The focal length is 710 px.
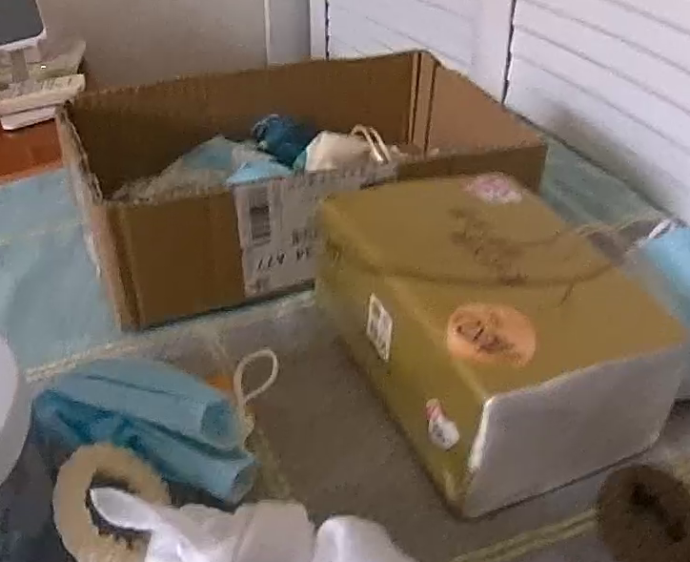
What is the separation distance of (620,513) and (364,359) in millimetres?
116

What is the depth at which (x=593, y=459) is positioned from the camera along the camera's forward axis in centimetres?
24.3

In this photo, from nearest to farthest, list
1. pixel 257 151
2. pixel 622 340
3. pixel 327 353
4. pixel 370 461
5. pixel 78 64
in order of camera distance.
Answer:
pixel 622 340 → pixel 370 461 → pixel 327 353 → pixel 257 151 → pixel 78 64

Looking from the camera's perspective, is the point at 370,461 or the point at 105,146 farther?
the point at 105,146

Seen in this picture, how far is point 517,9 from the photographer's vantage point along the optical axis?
1.802ft

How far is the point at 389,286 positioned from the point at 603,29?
1.106ft

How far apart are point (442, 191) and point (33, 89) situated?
56.6cm

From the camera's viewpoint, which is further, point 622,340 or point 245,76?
point 245,76

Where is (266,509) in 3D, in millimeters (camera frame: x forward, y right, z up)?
(191, -22, -64)

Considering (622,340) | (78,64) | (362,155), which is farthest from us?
(78,64)

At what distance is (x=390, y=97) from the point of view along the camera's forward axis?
0.45m

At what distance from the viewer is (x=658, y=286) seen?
299mm

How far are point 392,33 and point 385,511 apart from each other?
2.279ft

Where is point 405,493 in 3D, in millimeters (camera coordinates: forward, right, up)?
(242, 22, -74)

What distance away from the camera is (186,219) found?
0.943 feet

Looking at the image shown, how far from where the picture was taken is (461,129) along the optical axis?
0.42 meters

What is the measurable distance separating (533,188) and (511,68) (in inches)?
10.23

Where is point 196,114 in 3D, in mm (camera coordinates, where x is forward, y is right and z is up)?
(401, -83, 98)

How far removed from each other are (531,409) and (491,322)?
1.28 inches

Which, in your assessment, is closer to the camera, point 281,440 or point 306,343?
point 281,440

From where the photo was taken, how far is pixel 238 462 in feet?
0.74

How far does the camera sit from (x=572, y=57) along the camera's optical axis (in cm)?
50.7

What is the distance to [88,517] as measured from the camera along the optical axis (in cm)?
20.4
